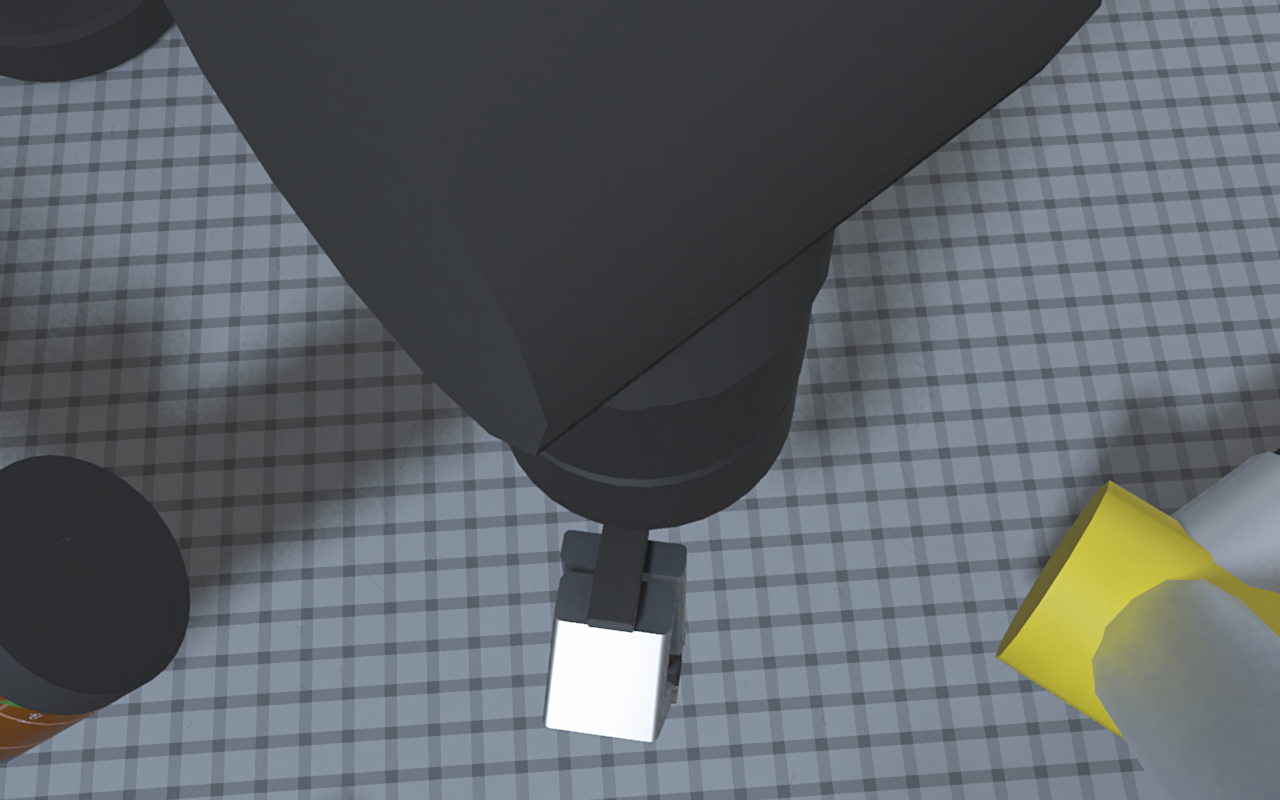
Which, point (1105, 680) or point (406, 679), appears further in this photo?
point (406, 679)

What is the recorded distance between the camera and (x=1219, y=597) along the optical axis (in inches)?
18.22

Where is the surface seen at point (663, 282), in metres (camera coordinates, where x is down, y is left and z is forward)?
(-0.015, -0.003, 0.187)

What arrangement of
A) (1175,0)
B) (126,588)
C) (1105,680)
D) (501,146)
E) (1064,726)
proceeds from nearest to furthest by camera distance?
(501,146)
(126,588)
(1105,680)
(1064,726)
(1175,0)

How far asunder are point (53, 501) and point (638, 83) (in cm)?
27.5

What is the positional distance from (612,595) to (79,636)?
14.9 cm

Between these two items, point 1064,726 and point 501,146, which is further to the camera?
point 1064,726

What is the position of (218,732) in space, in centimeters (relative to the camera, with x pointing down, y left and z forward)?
(13.2, 16.7, 58.0)

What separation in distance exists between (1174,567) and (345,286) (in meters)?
0.372

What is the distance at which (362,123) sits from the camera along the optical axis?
6.68 inches

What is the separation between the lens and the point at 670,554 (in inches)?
13.17

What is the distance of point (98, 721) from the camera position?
582 mm

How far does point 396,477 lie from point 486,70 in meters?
0.472

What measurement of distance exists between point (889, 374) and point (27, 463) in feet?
1.228

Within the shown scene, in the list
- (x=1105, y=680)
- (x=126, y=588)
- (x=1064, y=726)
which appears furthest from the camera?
(x=1064, y=726)

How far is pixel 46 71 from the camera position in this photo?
68.8 cm

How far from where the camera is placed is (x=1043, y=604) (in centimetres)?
48.3

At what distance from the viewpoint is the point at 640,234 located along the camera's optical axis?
0.583 ft

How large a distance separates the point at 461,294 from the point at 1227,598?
1.182 feet

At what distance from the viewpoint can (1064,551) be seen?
51.2 centimetres

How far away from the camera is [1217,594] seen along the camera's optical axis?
46.5 centimetres

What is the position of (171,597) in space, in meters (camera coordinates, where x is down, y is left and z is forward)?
(0.055, 0.130, 0.406)

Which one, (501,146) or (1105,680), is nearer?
(501,146)
